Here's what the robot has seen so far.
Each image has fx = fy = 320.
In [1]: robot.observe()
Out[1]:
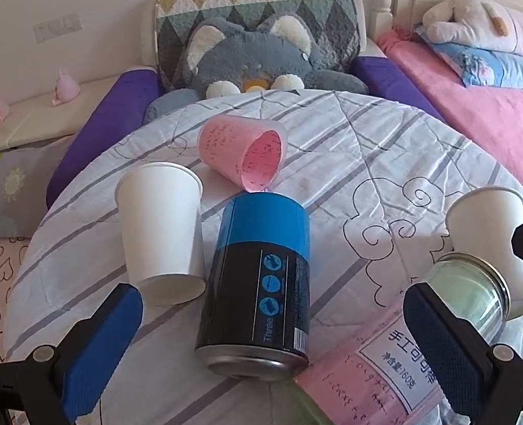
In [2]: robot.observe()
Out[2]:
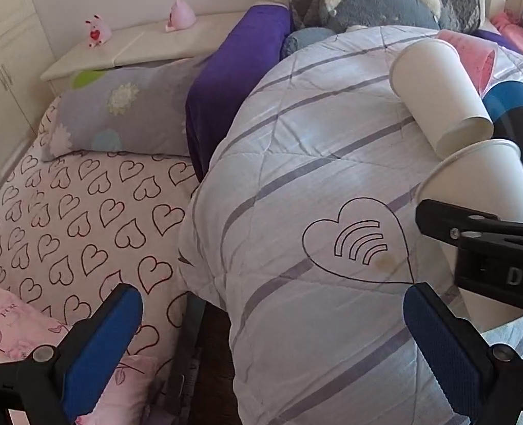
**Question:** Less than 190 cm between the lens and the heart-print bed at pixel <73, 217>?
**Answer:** yes

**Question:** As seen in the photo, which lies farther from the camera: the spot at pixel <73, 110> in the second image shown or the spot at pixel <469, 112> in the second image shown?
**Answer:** the spot at pixel <73, 110> in the second image shown

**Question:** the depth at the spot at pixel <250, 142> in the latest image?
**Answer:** about 24.9 cm

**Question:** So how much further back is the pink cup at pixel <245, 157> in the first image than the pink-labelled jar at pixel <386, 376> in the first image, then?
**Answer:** about 14.8 cm

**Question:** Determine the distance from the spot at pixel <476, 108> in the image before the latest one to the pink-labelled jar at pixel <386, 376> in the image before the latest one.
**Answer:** about 79.9 cm

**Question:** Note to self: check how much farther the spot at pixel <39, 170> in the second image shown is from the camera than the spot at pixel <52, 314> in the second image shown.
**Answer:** about 32.6 cm

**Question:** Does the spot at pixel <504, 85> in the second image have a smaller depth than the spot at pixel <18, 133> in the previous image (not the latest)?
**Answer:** yes

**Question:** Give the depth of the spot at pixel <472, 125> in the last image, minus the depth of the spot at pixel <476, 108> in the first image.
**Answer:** -46.6 cm

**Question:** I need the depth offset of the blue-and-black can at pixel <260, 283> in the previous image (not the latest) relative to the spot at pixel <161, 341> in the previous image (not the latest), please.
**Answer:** about -3.3 cm

